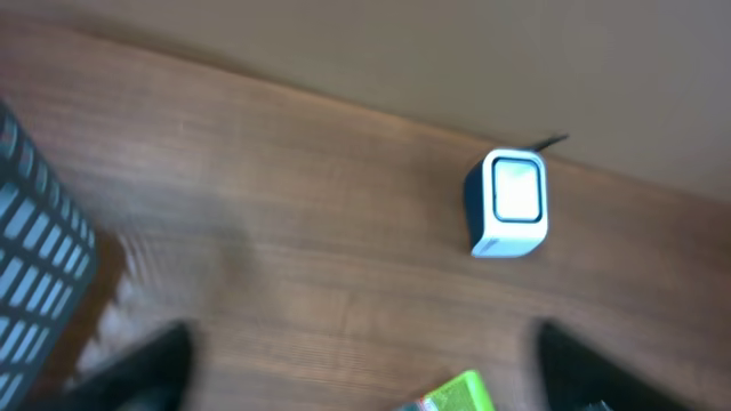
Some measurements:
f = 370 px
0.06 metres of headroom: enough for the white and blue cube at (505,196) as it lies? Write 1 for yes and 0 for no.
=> 0
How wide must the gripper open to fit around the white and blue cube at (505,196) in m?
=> Approximately 0.098 metres
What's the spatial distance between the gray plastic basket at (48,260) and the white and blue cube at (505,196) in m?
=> Approximately 0.453 metres
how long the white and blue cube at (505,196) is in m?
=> Approximately 0.139 metres
